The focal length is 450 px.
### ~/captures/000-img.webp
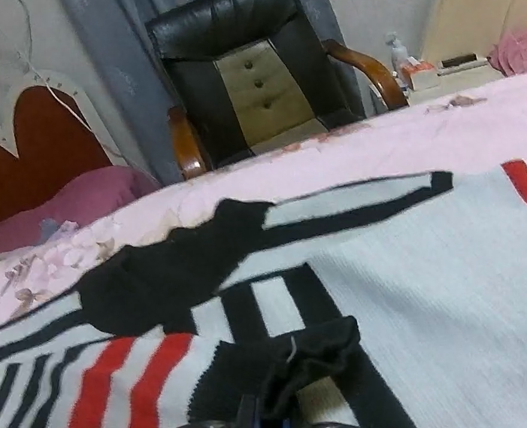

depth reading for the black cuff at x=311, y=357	15.3 cm.
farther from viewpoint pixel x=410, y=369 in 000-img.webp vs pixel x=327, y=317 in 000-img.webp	Pixel x=327, y=317 in 000-img.webp.
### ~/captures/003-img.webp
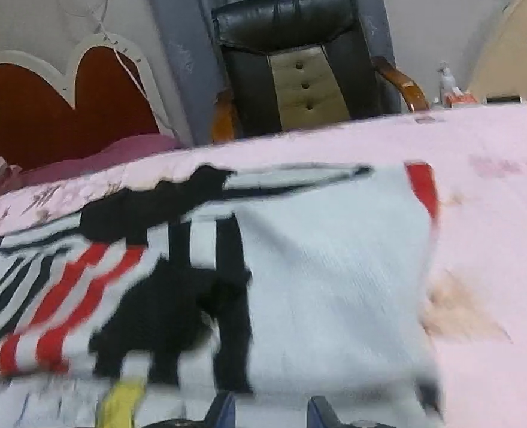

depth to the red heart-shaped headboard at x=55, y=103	177.1 cm.
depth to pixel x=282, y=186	35.8 cm.
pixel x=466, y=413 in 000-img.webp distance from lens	14.3 cm.
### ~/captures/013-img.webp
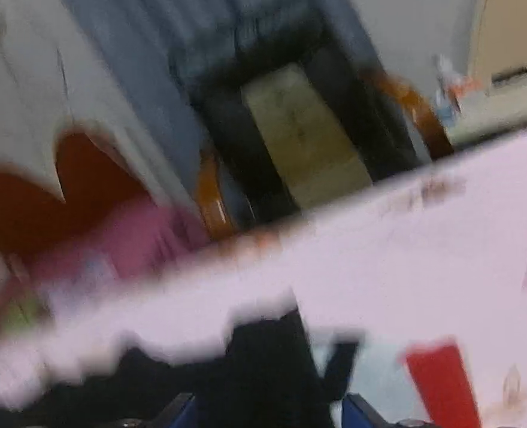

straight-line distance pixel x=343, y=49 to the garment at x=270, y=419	118.5 cm.
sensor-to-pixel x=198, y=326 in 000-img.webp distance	24.1 cm.
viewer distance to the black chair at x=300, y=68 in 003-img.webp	133.9 cm.
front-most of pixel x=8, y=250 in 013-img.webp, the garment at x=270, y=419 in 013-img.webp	The garment at x=270, y=419 in 013-img.webp.
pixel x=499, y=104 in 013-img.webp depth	114.4 cm.
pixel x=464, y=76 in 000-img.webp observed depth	133.9 cm.
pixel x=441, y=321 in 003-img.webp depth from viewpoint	20.2 cm.
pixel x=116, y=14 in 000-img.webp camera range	132.2 cm.
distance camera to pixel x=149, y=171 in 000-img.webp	167.0 cm.
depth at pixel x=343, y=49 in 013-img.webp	118.6 cm.
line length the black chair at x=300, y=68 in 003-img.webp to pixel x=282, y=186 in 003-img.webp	107.9 cm.
